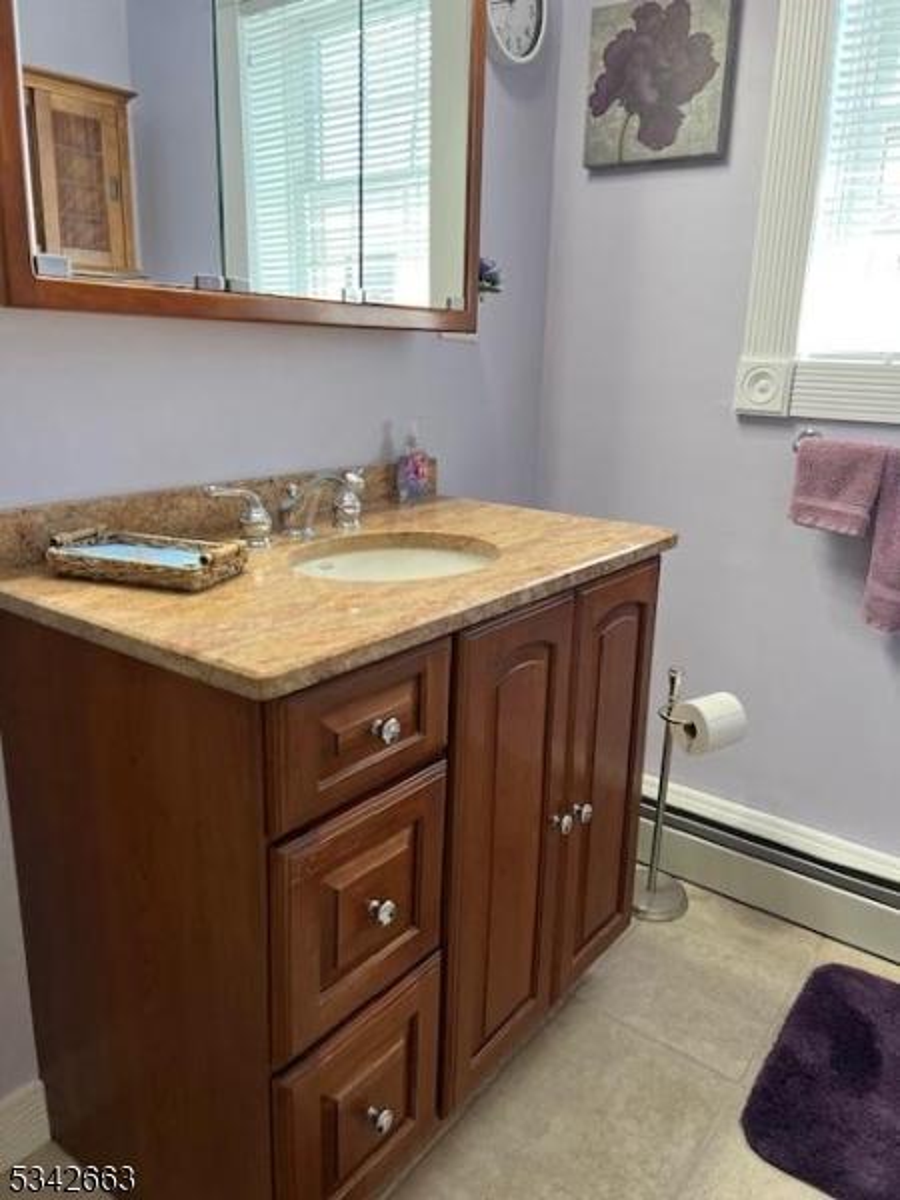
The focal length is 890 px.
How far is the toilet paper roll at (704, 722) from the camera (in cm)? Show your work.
Opposite edges: (677, 732), (746, 715)
Real size ~ 14.5 cm
Size in the image = sqrt((746 - 677)**2 + (732 - 715)**2) = 71 px
Depth = focal length * real size / size in the image = 890 * 14.5 / 71 = 181.8 cm
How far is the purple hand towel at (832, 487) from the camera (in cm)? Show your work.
Opposite edges: (846, 439), (826, 532)
Real size ~ 17.9 cm
Size in the image = sqrt((846 - 826)**2 + (532 - 439)**2) = 95 px
Depth = focal length * real size / size in the image = 890 * 17.9 / 95 = 167.7 cm
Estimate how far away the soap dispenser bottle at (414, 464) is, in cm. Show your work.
Opposite edges: (412, 424), (412, 504)
Real size ~ 15.4 cm
Size in the image = 504 - 424 = 80 px
Depth = focal length * real size / size in the image = 890 * 15.4 / 80 = 171.3 cm
